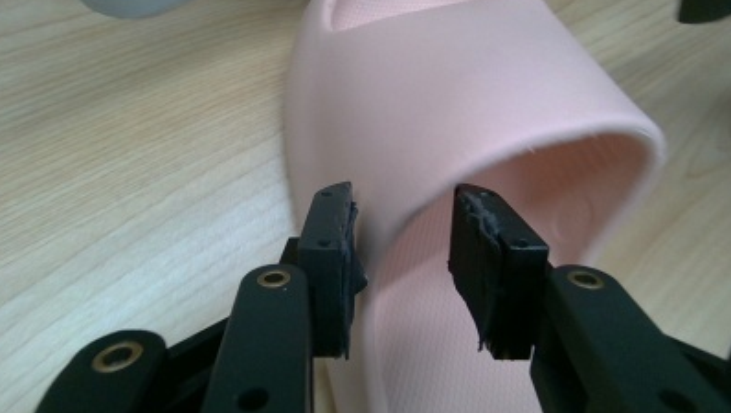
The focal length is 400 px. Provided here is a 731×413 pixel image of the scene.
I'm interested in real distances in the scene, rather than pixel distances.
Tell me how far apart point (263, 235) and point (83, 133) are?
7.9 centimetres

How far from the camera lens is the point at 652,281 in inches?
7.14

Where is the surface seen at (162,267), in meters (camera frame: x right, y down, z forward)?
(-0.072, 0.022, 0.141)

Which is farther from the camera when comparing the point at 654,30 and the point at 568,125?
the point at 654,30

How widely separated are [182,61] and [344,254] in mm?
136

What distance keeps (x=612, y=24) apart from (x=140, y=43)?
0.811 ft

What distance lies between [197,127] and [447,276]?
0.117m

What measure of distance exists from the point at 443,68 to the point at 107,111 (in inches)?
5.07

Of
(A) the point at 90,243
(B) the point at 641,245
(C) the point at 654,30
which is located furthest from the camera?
(C) the point at 654,30

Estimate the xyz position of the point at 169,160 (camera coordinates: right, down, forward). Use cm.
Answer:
(-7.6, -1.8, 15.4)

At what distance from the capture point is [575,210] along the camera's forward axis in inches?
5.82

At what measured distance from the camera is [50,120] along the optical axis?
0.149m

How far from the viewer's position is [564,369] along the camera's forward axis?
67 millimetres

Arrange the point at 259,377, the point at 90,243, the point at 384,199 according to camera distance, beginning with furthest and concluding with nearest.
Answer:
the point at 90,243 > the point at 384,199 > the point at 259,377

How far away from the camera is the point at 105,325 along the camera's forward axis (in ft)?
0.433

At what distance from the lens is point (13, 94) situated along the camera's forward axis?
149 millimetres

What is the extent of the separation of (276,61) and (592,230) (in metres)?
0.146

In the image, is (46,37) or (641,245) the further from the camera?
(641,245)

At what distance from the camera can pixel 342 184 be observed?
0.337ft

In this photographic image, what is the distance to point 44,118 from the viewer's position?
0.149 meters

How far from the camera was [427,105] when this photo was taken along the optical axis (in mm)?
119

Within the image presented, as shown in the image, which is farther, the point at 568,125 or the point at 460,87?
the point at 460,87

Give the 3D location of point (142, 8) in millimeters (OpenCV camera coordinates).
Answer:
(-94, -83, 167)
